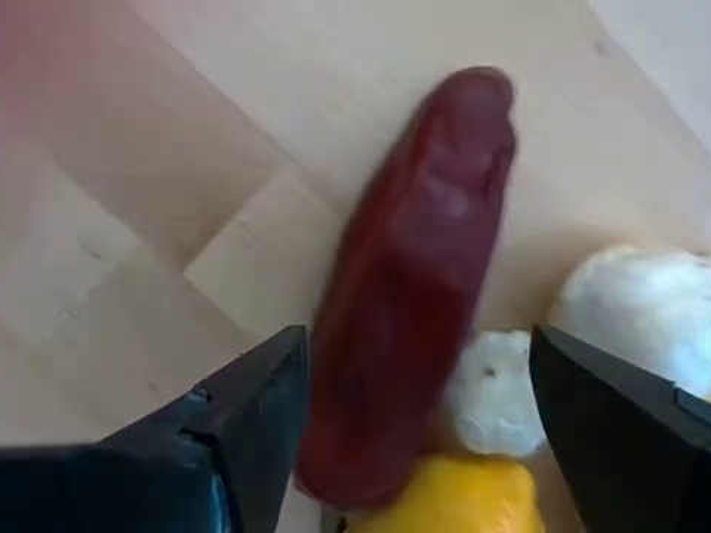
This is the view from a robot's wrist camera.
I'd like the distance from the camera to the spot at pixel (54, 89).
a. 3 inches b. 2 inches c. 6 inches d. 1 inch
c. 6 inches
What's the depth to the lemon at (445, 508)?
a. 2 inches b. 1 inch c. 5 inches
c. 5 inches
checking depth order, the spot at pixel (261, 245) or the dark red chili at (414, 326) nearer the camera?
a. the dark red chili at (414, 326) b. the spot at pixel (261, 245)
a. the dark red chili at (414, 326)
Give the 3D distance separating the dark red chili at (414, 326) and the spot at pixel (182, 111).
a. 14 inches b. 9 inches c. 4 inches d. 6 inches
c. 4 inches
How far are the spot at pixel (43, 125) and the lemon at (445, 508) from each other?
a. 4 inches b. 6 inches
b. 6 inches
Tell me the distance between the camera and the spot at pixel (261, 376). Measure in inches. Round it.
3 inches
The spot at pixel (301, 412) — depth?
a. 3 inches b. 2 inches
a. 3 inches
